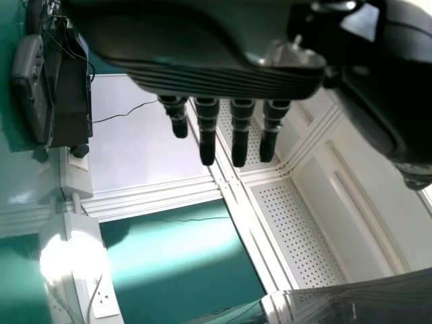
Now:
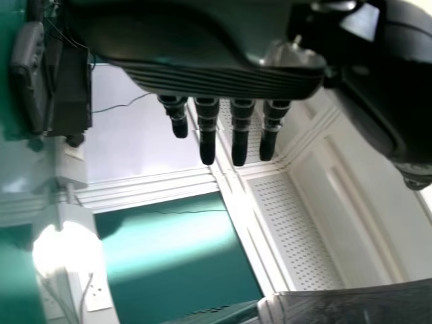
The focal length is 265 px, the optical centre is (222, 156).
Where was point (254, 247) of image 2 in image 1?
[258, 253]
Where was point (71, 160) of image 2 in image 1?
[76, 171]
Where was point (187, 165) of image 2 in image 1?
[191, 174]
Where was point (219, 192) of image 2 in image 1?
[222, 199]
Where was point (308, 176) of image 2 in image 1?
[311, 181]
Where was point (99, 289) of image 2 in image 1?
[106, 297]
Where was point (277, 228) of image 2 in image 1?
[282, 234]
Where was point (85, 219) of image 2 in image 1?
[91, 228]
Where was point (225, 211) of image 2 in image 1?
[229, 218]
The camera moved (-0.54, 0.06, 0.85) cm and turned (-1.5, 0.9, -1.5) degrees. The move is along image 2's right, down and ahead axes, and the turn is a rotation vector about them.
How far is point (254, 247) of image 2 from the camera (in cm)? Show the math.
Same point in image 1: (258, 253)
Lens distortion: too large to triangulate
Depth: about 86.4 cm
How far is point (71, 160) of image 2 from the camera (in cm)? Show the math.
Same point in image 1: (76, 171)
Lens distortion: too large to triangulate
Depth: about 70.7 cm
